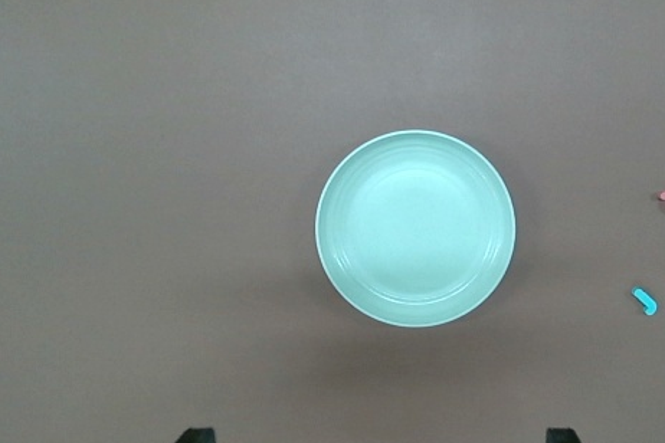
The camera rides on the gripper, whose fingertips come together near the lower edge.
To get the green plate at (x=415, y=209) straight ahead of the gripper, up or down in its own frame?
up

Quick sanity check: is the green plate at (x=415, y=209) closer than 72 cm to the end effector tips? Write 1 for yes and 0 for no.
1

